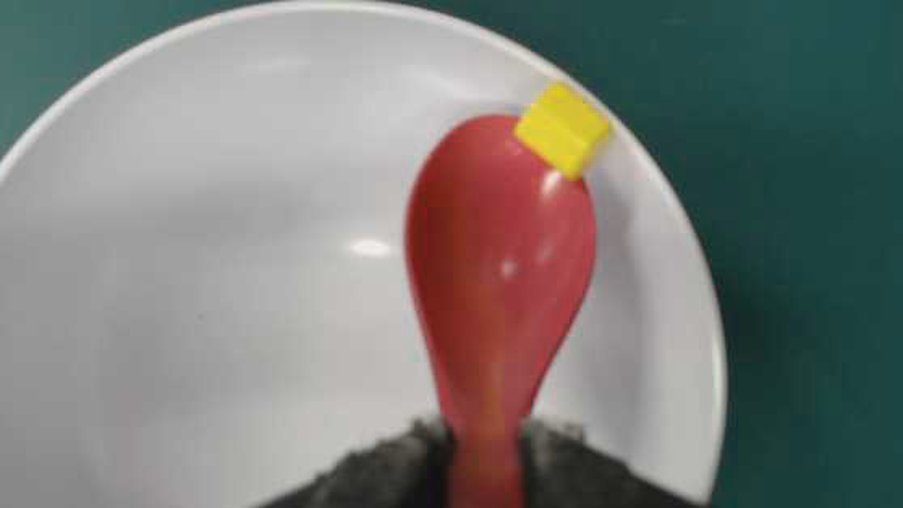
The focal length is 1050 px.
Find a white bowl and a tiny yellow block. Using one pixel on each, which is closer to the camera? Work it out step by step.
White bowl: at (204, 332), depth ≈ 24.5 cm
Tiny yellow block: at (560, 128), depth ≈ 19.5 cm
Depths: 19.5 < 24.5
Closer to the camera: tiny yellow block
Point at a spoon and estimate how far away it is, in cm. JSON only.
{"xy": [499, 225], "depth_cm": 19.1}
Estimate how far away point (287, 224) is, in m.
0.248
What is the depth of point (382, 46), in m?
0.218
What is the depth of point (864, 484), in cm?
26.7
